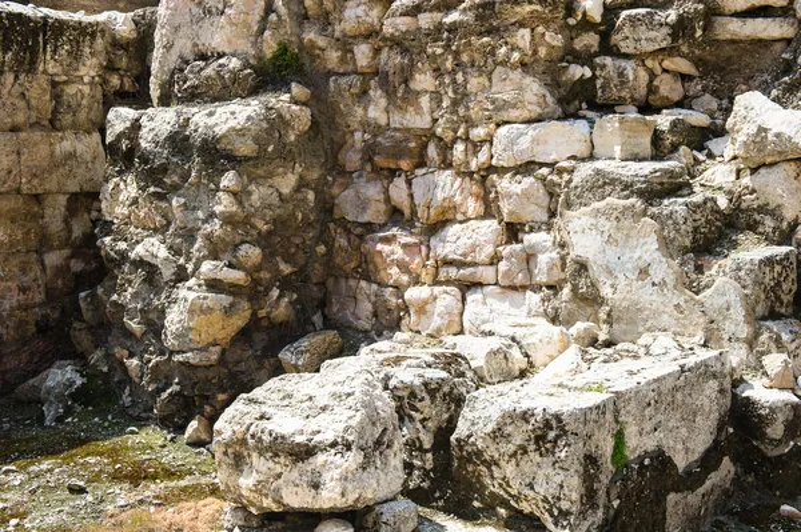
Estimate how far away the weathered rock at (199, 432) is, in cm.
612.9
